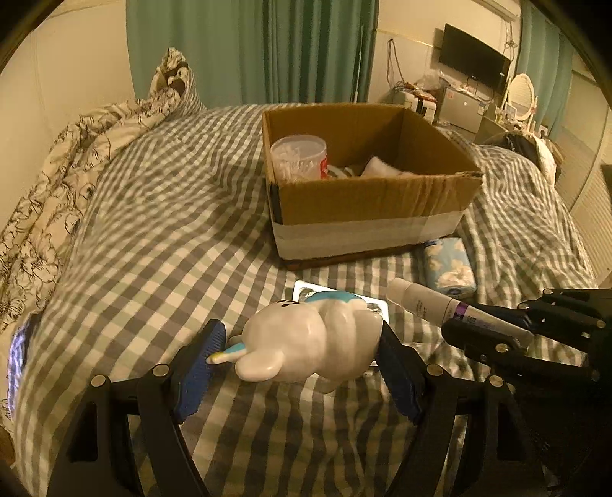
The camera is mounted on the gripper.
The distance from the camera to the open cardboard box at (367, 199) comes out to 17.9cm.
Between the point at (170, 310) and the white bunny figurine at (318, 340), the one that lies farther from the camera is the point at (170, 310).
The point at (244, 220) is at a depth of 25.2cm.
The direct distance between the point at (170, 310) and the white bunny figurine at (318, 340) works out to 9.3cm.
The camera is separated from the point at (385, 242) by 22.9cm.
Looking at the point at (438, 94) and the point at (247, 261), the one further back is the point at (438, 94).
